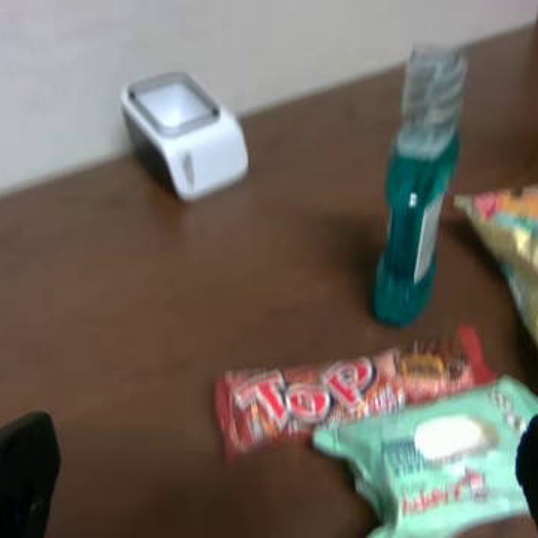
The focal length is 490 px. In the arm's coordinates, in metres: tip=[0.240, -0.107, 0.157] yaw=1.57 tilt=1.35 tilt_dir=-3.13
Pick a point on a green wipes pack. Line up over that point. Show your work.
Green wipes pack: pixel (432, 455)
Spot straight below the gripper: below the image
Error right in the image ≈ 0.066 m
Error up in the image ≈ 0.074 m
Image right, in the arm's axes = (cos(yaw), sin(yaw)) = (cos(1.57), sin(1.57)) = (0.001, 1.000)
Image up, in the arm's axes = (-sin(yaw), cos(yaw)) = (-1.000, 0.001)
Move = error right × image right + error up × image up = 0.066 × (0.001, 1.000) + 0.074 × (-1.000, 0.001) = (-0.074, 0.066) m
Goal = tip + move = (0.240, -0.107) + (-0.074, 0.066) = (0.166, -0.041) m
Distance to move = √((-0.074)² + 0.066²) = 0.099 m
Lined up already (within 0.02 m)? 0.099 ≥ 0.02, so no
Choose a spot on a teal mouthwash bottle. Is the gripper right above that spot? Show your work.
Teal mouthwash bottle: pixel (425, 151)
Spot straight below the gripper: below the image
Error right in the image ≈ 0.078 m
Error up in the image ≈ 0.199 m
Image right, in the arm's axes = (cos(yaw), sin(yaw)) = (cos(1.57), sin(1.57)) = (0.001, 1.000)
Image up, in the arm's axes = (-sin(yaw), cos(yaw)) = (-1.000, 0.001)
Move = error right × image right + error up × image up = 0.078 × (0.001, 1.000) + 0.199 × (-1.000, 0.001) = (-0.199, 0.078) m
Goal = tip + move = (0.240, -0.107) + (-0.199, 0.078) = (0.041, -0.029) m
Distance to move = √((-0.199)² + 0.078²) = 0.214 m
Lined up (within 0.02 m)? 0.214 ≥ 0.02, so no
